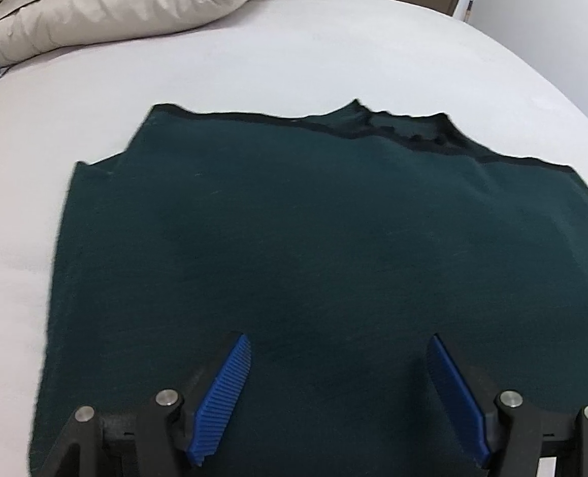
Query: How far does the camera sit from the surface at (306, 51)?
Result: approximately 0.420 metres
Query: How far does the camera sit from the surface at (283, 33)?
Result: approximately 0.473 metres
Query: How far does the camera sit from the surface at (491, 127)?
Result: approximately 0.350 metres
